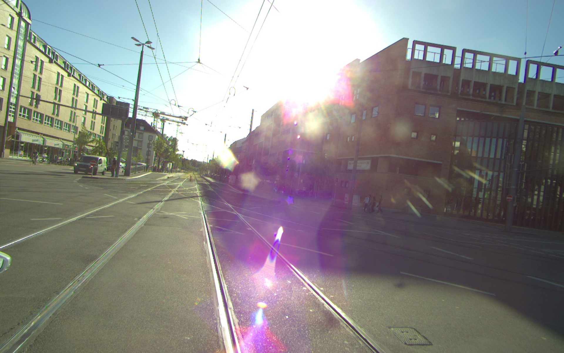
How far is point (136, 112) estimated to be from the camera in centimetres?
3202

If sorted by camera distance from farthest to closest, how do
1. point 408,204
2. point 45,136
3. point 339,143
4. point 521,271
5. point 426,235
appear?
point 45,136 > point 339,143 > point 408,204 > point 426,235 > point 521,271

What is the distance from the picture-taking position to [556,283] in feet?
23.2

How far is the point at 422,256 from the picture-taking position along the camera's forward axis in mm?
8147

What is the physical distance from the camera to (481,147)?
34344mm

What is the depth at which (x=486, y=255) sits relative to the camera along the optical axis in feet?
32.0

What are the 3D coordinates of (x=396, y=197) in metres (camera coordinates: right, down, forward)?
(13.63, 1.50, 34.88)

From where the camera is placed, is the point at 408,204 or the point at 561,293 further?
the point at 408,204

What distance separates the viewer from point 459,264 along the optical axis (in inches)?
303

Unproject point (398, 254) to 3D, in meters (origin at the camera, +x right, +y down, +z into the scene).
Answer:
(3.22, 1.87, 8.12)

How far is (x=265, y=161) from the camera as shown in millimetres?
67140

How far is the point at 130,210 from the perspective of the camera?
30.2ft

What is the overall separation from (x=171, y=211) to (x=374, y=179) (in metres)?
31.0

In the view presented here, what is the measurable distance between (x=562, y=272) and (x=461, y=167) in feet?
99.1

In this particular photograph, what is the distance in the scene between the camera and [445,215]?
35.7 meters

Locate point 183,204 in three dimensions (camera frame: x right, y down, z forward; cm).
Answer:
(-435, 85, 1260)

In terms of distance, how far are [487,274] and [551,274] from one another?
2672 millimetres

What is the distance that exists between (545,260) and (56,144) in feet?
232

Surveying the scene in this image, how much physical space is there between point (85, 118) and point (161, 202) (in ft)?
239

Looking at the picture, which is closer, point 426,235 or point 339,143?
point 426,235

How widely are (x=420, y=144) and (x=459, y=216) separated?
31.5ft

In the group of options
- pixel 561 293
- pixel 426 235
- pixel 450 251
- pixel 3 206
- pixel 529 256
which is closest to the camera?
pixel 561 293

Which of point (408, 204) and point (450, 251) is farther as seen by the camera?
point (408, 204)
